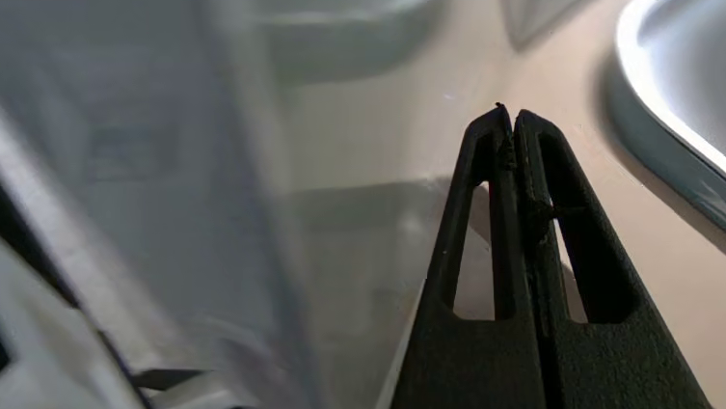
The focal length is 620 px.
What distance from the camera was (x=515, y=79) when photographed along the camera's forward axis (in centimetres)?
56.7

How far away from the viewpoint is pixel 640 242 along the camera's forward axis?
480 mm

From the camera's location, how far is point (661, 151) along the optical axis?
0.489 metres

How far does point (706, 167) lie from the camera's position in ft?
1.505

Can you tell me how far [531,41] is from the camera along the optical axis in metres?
0.581

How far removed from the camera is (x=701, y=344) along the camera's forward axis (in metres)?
0.438

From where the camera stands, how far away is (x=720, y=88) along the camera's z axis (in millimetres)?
555

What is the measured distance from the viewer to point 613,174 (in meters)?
0.512

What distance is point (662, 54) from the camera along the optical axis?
0.559 m
